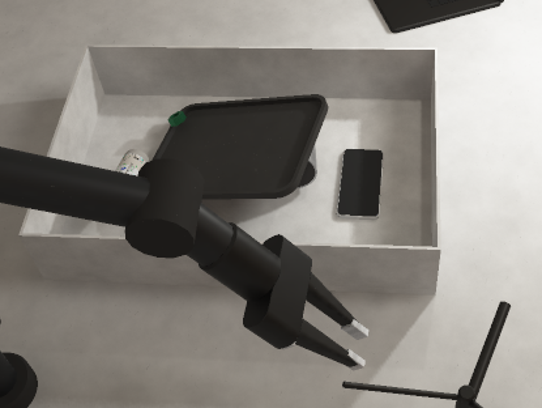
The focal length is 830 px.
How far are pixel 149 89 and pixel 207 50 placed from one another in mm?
155

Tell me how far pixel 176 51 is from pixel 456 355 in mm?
688

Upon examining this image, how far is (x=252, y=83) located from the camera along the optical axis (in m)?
1.46

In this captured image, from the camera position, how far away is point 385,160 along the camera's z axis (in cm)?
137.2

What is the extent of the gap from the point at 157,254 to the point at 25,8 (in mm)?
1043

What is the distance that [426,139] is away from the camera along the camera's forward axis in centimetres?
139.1

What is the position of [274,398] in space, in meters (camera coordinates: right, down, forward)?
(0.005, 0.267, 1.141)

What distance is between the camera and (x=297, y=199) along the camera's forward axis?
1341 millimetres

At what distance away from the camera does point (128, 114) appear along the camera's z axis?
149.3 centimetres

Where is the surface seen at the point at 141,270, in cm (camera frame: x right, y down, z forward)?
(-19.3, 9.8, 124.4)

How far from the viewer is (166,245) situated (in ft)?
2.73

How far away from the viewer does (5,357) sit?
1.18 meters

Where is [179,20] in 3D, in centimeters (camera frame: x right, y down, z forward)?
(-18.0, -36.2, 164.1)

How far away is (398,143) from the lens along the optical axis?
1392 mm

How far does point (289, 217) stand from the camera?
1320 mm

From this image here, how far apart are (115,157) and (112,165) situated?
1.8cm
